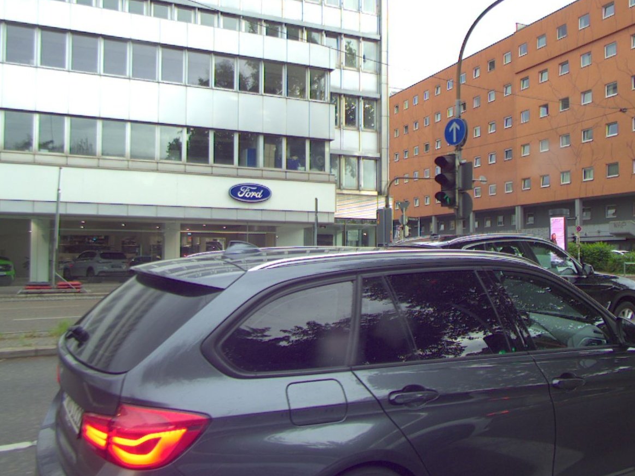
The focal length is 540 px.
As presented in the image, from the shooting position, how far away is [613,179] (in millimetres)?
55268

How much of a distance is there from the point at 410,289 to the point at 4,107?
25.9 meters

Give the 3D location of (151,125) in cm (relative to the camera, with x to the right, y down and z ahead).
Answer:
(-828, -540, 2647)

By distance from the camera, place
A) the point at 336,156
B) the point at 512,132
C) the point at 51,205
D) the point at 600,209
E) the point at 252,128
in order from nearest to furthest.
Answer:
1. the point at 51,205
2. the point at 252,128
3. the point at 336,156
4. the point at 600,209
5. the point at 512,132

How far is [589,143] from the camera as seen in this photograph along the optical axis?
57842 mm

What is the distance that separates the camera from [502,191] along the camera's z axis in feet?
226

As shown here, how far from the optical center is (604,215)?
59.6m

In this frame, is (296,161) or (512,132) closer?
(296,161)

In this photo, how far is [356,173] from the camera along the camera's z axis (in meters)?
32.6

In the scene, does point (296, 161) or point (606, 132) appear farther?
point (606, 132)

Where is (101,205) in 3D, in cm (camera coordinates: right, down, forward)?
(-932, -133, 2281)

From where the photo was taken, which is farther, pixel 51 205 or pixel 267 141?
pixel 267 141

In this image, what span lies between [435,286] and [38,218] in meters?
26.4

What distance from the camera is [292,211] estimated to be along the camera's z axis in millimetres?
26554

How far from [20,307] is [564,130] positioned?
60.5 meters

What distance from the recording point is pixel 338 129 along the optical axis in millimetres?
32050

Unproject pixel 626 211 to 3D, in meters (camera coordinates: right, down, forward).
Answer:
(31.95, -2.64, 57.40)

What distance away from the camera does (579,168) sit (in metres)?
59.1

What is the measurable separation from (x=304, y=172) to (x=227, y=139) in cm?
573

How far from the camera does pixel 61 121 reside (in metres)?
22.3

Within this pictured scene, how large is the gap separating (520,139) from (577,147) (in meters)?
8.25

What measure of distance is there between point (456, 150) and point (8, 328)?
73.2 metres

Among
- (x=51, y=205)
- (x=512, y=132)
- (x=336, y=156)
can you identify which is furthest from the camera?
(x=512, y=132)
